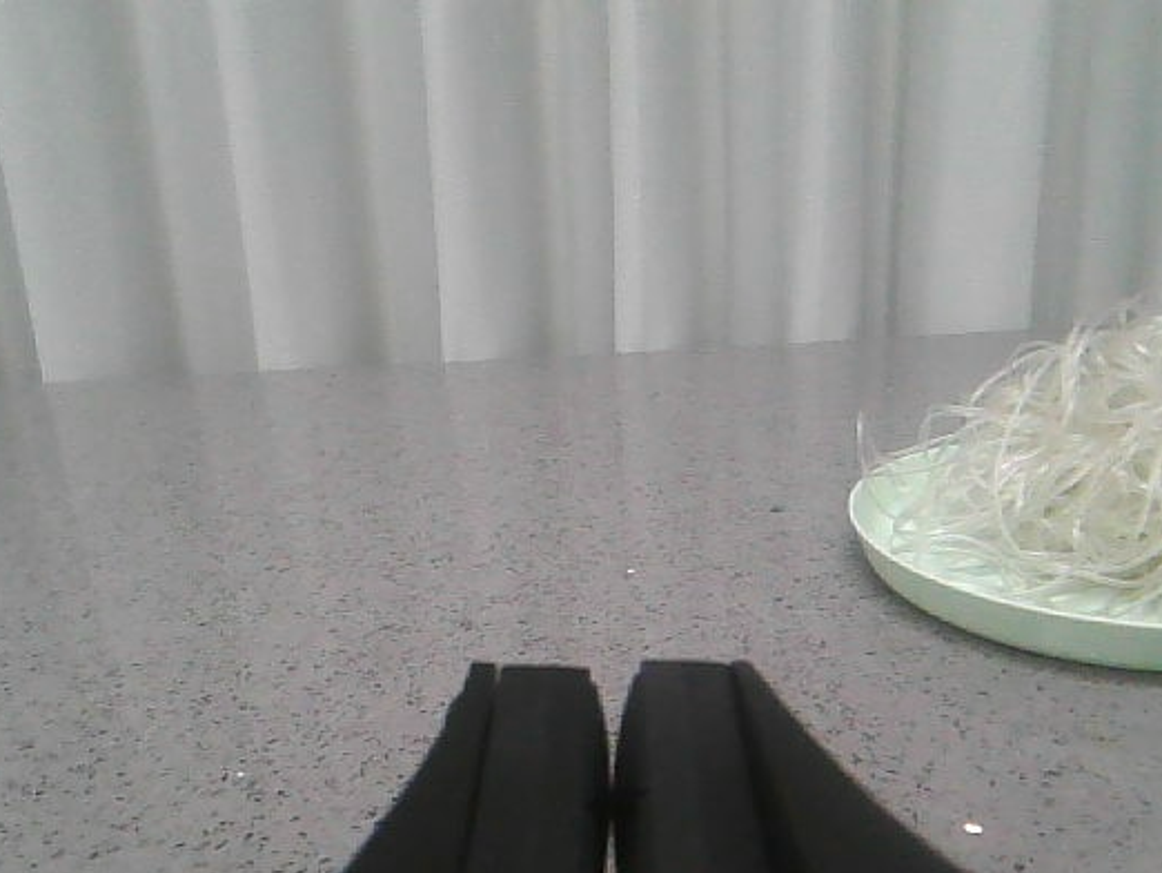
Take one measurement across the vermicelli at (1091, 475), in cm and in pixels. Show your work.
Actual size ≈ 9.8 cm
Opposite edges: (1091, 326), (1091, 613)
Size in pixels = 613 - 326 = 287 px
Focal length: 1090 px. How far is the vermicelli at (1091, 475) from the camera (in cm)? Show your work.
Depth = focal length × actual size / size in pixels = 1090 × 9.8 / 287 = 37.2 cm
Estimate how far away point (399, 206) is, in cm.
77.3
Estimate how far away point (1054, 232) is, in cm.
80.3
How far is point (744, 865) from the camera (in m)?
0.086
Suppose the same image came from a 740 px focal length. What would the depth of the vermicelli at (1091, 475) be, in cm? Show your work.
Depth = focal length × actual size / size in pixels = 740 × 9.8 / 287 = 25.3 cm
